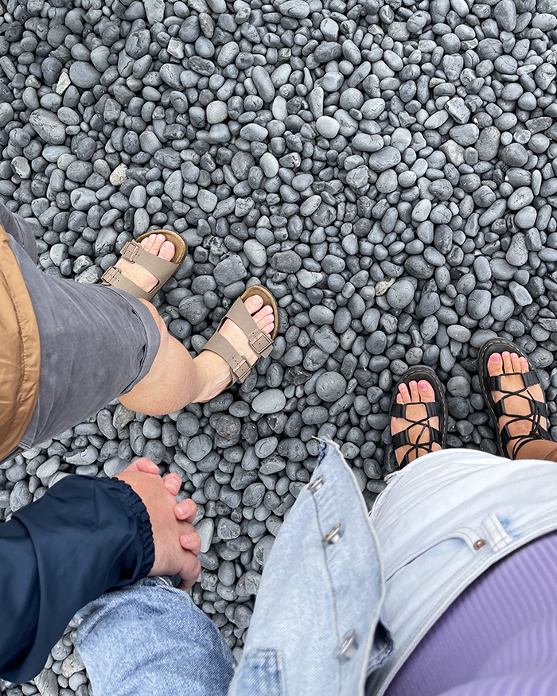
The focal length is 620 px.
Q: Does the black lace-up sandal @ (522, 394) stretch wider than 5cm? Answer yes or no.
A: Yes.
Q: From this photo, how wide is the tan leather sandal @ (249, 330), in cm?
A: 11.5cm.
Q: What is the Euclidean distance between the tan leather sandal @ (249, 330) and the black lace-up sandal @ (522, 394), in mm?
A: 548mm.
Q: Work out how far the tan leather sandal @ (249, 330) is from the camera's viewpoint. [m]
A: 1.225m.
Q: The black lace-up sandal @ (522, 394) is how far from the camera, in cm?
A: 121.6cm.
